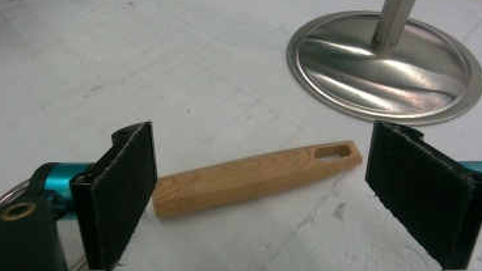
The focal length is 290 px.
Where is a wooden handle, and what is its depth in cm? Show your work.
Location: (236, 181)
Edges: (252, 158), (260, 195)
Size in pixels = sqrt((260 - 252)^2 + (195 - 158)^2) = 38 px
Actual size: about 2.0 cm
Distance = focal length * actual size / size in pixels = 290 * 2.0 / 38 = 15.3 cm
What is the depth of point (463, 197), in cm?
6.3
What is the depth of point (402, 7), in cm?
19.7
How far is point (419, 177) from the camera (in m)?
0.076
